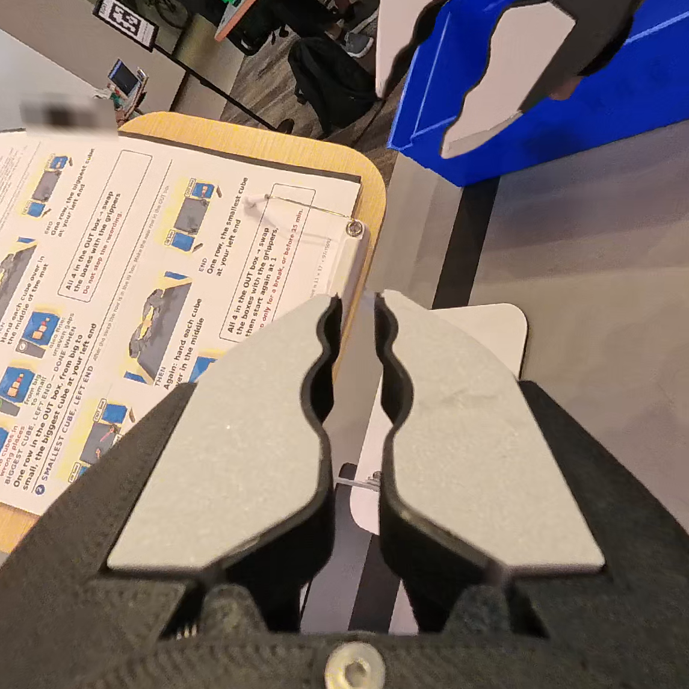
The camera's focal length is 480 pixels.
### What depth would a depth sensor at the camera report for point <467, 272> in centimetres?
48.4 cm

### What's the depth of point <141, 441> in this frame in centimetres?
8.2 cm

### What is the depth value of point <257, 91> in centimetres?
414.9 cm

